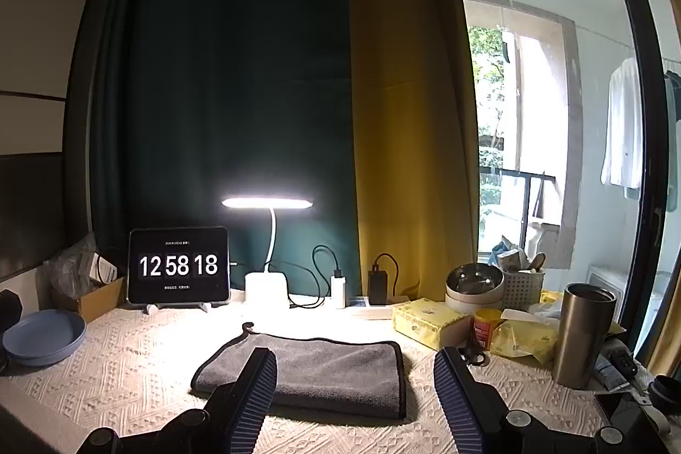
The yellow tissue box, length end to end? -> 148 millimetres
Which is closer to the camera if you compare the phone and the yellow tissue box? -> the phone
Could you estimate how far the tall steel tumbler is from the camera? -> 382 millimetres
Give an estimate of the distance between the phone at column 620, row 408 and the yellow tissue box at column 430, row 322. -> 354 millimetres
